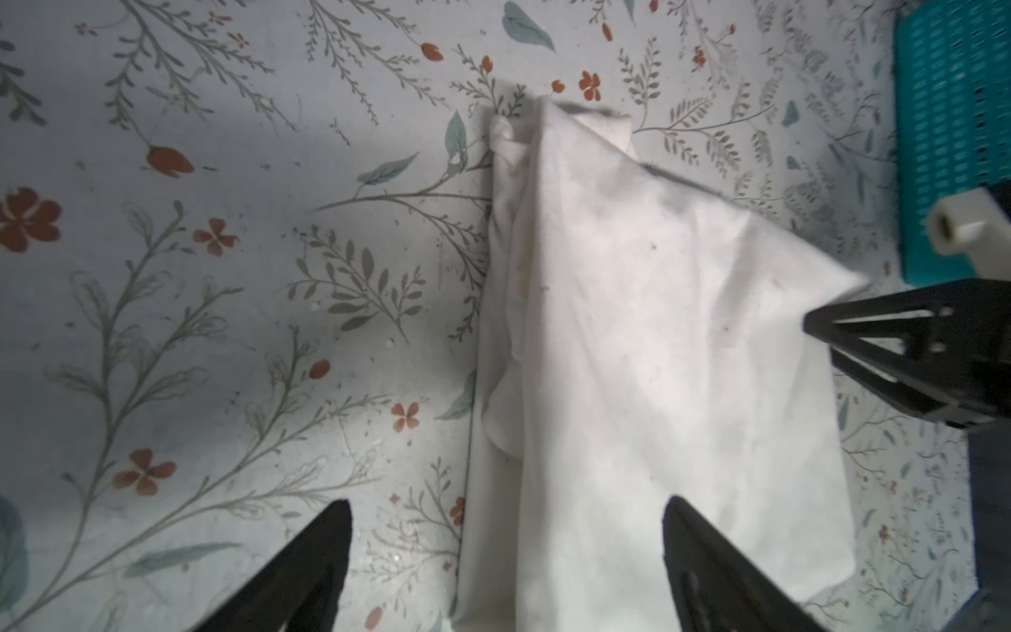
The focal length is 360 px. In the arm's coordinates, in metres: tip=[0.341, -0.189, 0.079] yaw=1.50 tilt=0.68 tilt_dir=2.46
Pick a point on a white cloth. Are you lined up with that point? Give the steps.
White cloth: at (654, 376)
Where the gripper would land if it went straight down: (435, 451)
Gap right in the picture ≈ 0.099 m
Gap up in the picture ≈ 0.029 m
Picture right, in the arm's axes = (cos(yaw), sin(yaw)) = (cos(1.50), sin(1.50)) = (0.071, 0.997)
Picture up, in the arm's axes = (-sin(yaw), cos(yaw)) = (-0.997, 0.071)
Move = gap right · picture right + gap up · picture up = 0.099 · (0.071, 0.997) + 0.029 · (-0.997, 0.071) = (-0.022, 0.101) m
New position = tip + move = (0.341, -0.189) + (-0.022, 0.101) = (0.319, -0.088) m
Length of the move = √((-0.022)² + 0.101²) = 0.103 m
Lined up (within 0.02 m)? 0.103 ≥ 0.02, so no
